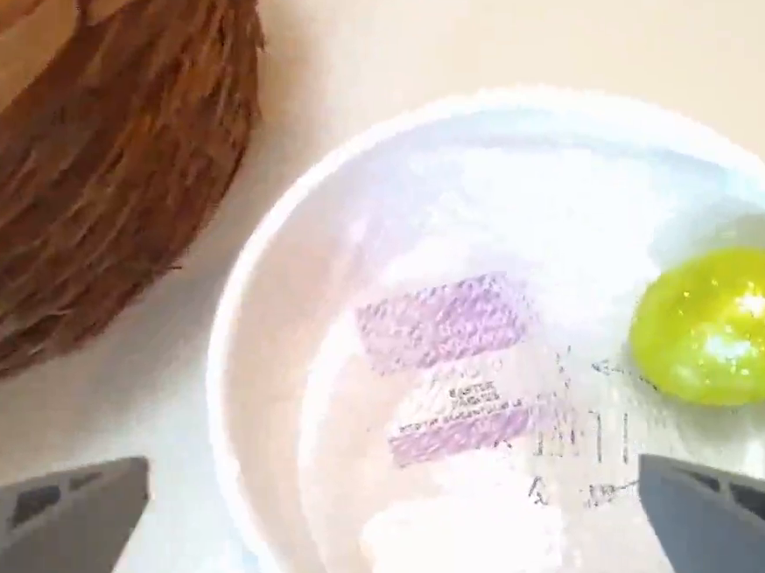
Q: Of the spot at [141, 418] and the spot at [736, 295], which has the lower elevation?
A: The spot at [141, 418]
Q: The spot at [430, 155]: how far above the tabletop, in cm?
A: 4.4 centimetres
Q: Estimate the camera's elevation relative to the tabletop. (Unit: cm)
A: 20.9 centimetres
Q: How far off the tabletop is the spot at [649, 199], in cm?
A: 3.4 centimetres
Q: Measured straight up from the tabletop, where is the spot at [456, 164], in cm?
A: 4.0 centimetres
